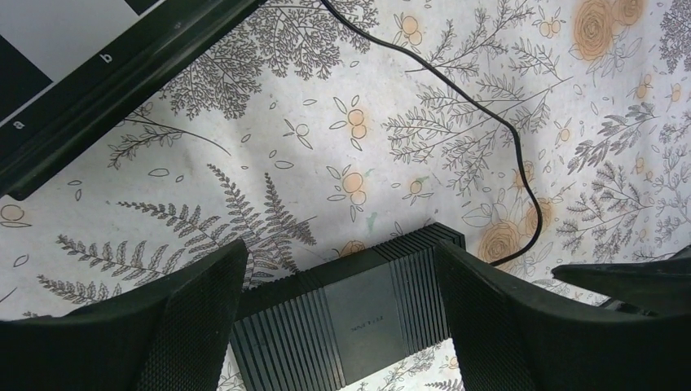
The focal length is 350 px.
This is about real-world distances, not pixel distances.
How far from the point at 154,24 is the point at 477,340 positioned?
14.9 cm

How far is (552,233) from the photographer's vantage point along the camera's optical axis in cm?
27.4

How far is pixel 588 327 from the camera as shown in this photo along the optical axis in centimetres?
5.6

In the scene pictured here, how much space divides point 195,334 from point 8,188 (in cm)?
8.4

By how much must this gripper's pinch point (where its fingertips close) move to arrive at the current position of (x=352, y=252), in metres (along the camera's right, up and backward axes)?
(0.005, -0.013, -0.062)

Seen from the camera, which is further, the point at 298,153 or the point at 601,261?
the point at 601,261

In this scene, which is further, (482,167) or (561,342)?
(482,167)

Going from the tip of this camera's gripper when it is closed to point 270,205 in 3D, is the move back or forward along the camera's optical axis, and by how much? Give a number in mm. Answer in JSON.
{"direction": "forward", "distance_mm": 38}

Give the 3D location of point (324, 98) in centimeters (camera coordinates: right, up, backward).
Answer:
(-1.2, 5.4, -18.7)

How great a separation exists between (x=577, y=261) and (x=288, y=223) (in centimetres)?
24.9

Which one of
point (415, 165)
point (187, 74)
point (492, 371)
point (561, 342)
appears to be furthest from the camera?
point (415, 165)

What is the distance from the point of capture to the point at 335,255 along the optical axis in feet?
0.679

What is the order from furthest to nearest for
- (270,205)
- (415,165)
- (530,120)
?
(530,120), (415,165), (270,205)

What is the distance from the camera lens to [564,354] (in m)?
0.062

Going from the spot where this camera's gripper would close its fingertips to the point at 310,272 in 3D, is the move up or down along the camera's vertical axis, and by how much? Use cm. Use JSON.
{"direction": "down", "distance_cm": 2.2}

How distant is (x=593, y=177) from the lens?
28.0cm

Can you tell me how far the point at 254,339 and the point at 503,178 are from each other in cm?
19.1

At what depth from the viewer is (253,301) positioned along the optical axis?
177 mm

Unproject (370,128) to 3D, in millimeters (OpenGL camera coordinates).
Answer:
(13, 40, -200)

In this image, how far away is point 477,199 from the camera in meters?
0.239

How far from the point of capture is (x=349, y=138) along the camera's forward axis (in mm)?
197

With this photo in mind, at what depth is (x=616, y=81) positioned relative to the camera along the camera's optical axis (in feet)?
0.883

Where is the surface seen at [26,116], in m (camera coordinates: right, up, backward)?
(-0.106, 0.027, -0.114)

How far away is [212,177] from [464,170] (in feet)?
0.508

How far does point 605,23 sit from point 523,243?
0.171m

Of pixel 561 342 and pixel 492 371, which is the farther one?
pixel 492 371

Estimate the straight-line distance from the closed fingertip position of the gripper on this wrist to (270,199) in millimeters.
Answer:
57
